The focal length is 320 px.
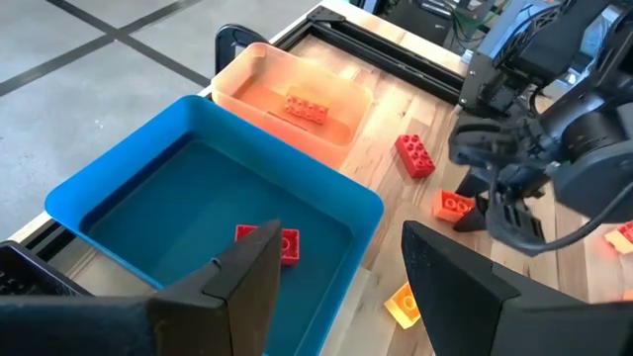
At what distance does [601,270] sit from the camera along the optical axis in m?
0.436

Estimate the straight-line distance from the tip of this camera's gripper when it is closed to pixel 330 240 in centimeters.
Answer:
26.6

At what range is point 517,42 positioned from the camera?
0.483 meters

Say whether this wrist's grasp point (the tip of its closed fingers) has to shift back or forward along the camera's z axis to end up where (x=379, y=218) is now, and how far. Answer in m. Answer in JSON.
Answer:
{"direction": "forward", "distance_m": 0.217}

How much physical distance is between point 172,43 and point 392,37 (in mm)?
1786

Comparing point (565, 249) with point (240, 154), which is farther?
point (565, 249)

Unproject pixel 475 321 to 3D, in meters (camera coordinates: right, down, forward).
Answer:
(0.032, 0.029, 0.065)

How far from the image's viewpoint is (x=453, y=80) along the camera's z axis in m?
0.614

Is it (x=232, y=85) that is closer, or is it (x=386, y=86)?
(x=232, y=85)

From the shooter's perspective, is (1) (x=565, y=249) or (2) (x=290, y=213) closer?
(2) (x=290, y=213)

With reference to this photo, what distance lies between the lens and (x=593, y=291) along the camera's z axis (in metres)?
0.413

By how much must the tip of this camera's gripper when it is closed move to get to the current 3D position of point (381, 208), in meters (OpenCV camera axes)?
(0.055, 0.009, 0.222)

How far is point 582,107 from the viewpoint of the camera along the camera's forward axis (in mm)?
263

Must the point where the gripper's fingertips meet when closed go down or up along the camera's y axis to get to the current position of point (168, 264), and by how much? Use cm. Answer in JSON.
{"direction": "down", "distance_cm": 6.3}

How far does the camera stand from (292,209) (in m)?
0.383

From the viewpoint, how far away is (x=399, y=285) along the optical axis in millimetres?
359

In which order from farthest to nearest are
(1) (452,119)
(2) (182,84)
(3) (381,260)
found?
(2) (182,84) > (1) (452,119) > (3) (381,260)

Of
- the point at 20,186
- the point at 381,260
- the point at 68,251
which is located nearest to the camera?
the point at 68,251

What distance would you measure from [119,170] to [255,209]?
144 mm

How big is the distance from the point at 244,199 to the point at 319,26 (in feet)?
1.349

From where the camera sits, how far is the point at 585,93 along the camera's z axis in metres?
0.264

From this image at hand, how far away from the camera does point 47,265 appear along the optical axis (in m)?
0.246

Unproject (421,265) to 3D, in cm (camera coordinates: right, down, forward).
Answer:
(2.9, 2.4, 8.9)

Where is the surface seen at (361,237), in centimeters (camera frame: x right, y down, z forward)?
(4.8, 6.3, 35.7)

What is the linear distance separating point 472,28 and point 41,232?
273.7 centimetres

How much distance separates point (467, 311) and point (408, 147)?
1.361 feet

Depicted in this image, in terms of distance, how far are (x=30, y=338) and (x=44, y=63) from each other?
7.321 ft
